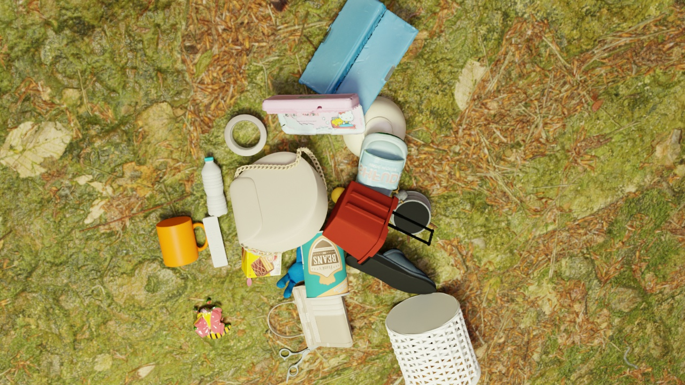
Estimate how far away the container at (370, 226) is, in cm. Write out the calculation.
Endpoints: (351, 181), (429, 245)
Actual span ≈ 21.7 cm
Span in the image = √((429 - 351)² + (245 - 181)²) = 101 px
Focal length ≈ 490 px
Depth = focal length × actual span / span in the image = 490 × 21.7 / 101 = 105.3 cm
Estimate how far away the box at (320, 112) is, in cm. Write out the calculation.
Endpoints: (263, 110), (362, 108)
Actual span ≈ 21.1 cm
Span in the image = √((362 - 263)² + (110 - 108)²) = 99 px
Depth = focal length × actual span / span in the image = 490 × 21.1 / 99 = 104.4 cm
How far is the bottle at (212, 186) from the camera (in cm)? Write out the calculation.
Endpoints: (208, 156), (218, 217)
Actual span ≈ 14.0 cm
Span in the image = √((218 - 208)² + (217 - 156)²) = 62 px
Depth = focal length × actual span / span in the image = 490 × 14.0 / 62 = 110.6 cm
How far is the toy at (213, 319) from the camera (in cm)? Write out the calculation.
Endpoints: (200, 308), (226, 333)
Actual span ≈ 9.1 cm
Span in the image = √((226 - 200)² + (333 - 308)²) = 36 px
Depth = focal length × actual span / span in the image = 490 × 9.1 / 36 = 123.9 cm
